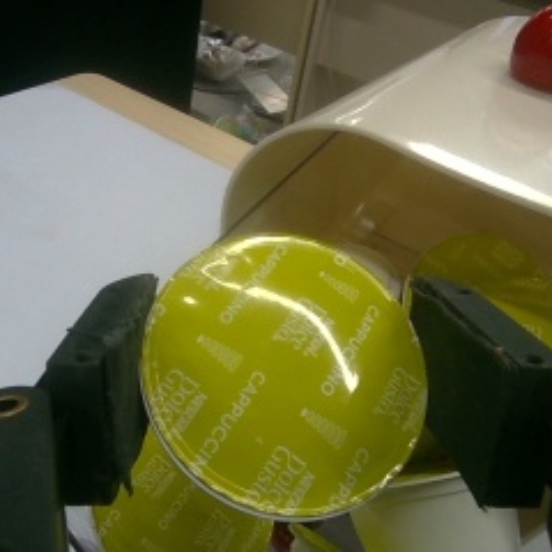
Query: I'd like to know the width of the yellow-green foil-topped coffee capsule at (286, 378).
Result: 50 mm
Query: Please report the distance between the lens and the yellow-green foil-topped coffee capsule at (286, 378).
Result: 86 mm
